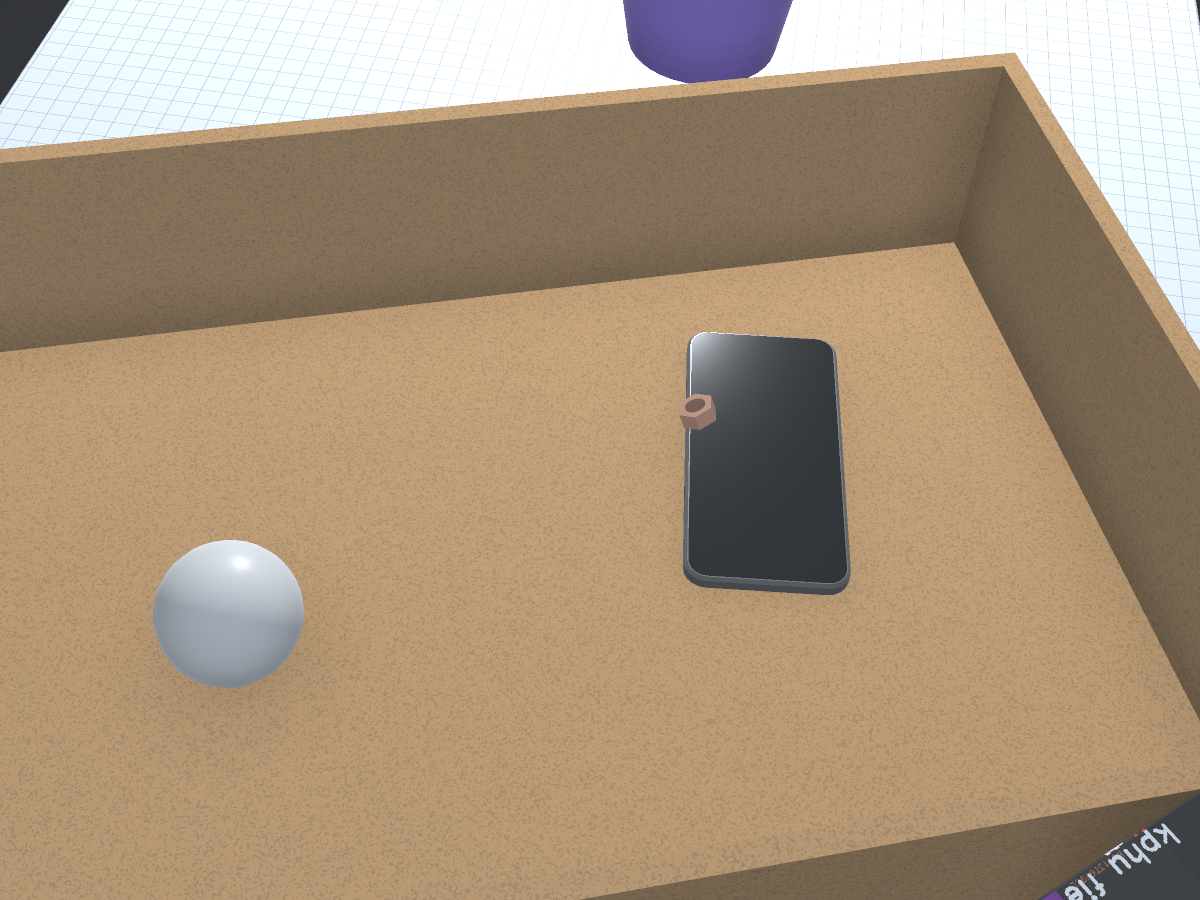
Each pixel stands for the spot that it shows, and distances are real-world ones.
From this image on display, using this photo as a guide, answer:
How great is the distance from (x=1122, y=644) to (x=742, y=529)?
17.6 cm

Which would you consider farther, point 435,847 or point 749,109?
point 749,109

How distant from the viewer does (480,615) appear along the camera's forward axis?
0.699 meters

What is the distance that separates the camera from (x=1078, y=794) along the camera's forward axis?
521 millimetres

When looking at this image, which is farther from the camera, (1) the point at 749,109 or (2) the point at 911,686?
(1) the point at 749,109

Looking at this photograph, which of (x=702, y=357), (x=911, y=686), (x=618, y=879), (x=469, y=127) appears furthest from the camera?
(x=702, y=357)

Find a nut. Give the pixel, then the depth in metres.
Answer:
(697, 411), 0.757 metres

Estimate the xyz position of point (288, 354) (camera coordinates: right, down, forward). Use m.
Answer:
(-0.158, -0.048, 0.797)

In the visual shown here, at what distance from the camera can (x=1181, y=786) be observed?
0.525 meters

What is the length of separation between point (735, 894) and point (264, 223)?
1.352ft

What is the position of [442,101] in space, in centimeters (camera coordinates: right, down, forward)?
(-9.4, -20.8, 94.0)

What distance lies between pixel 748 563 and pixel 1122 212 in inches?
13.76

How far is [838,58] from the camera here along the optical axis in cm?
98.3

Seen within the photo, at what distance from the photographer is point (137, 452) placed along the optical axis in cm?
75.2

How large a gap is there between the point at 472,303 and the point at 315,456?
5.03 inches

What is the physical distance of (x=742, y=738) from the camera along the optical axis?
2.178 feet

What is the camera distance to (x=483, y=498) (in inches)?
29.21

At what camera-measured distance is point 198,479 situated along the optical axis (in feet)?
2.437
